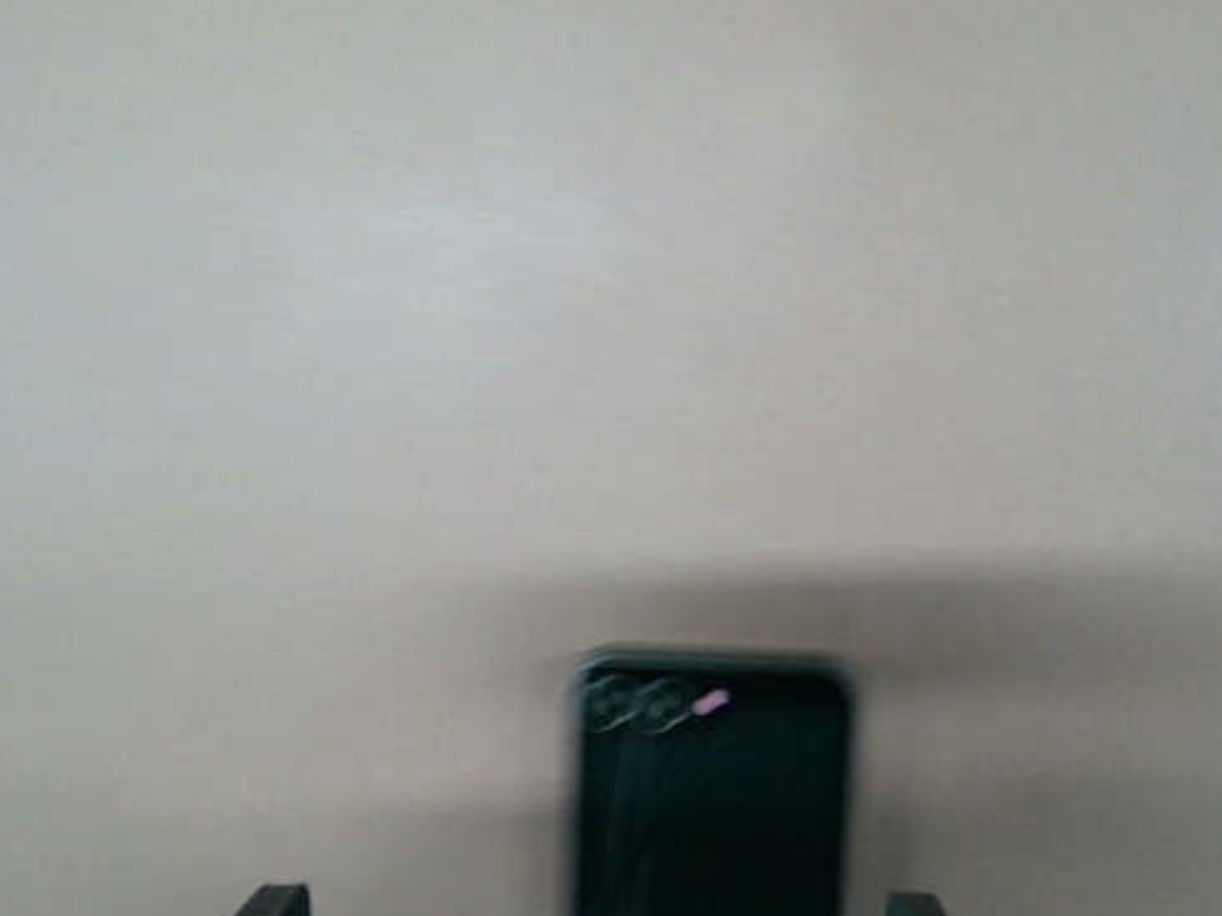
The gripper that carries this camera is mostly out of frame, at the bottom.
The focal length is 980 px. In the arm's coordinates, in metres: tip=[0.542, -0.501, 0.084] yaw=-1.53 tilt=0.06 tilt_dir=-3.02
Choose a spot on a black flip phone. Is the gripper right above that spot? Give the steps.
Black flip phone: pixel (711, 814)
Going straight down, the gripper lands at: (621, 731)
Error right in the image ≈ 0.023 m
Error up in the image ≈ -0.023 m
Image right, in the arm's axes = (cos(yaw), sin(yaw)) = (cos(-1.53), sin(-1.53)) = (0.041, -0.999)
Image up, in the arm's axes = (-sin(yaw), cos(yaw)) = (0.999, 0.041)
Move = error right × image right + error up × image up = 0.023 × (0.041, -0.999) + (-0.023) × (0.999, 0.041) = (-0.022, -0.024) m
New position = tip + move = (0.542, -0.501) + (-0.022, -0.024) = (0.520, -0.525) m
Length of the move = √((-0.022)² + (-0.024)²) = 0.033 m
Lined up (within 0.02 m)? 0.033 ≥ 0.02, so no
